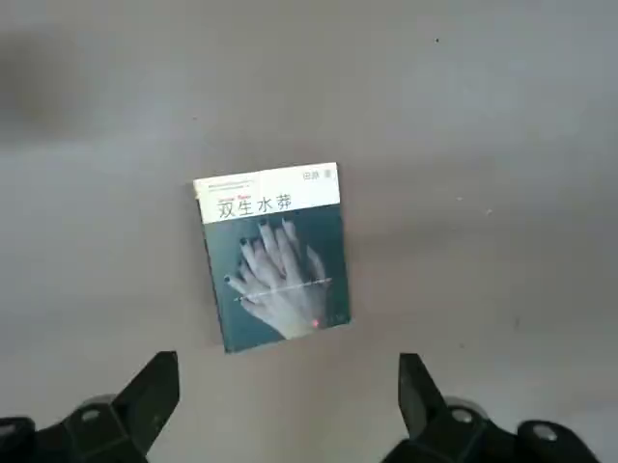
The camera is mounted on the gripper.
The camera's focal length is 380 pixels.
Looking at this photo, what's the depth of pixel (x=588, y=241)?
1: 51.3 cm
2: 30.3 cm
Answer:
1
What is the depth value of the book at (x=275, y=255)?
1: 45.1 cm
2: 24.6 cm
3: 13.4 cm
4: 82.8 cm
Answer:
1
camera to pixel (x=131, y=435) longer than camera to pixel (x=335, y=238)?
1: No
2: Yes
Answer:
1
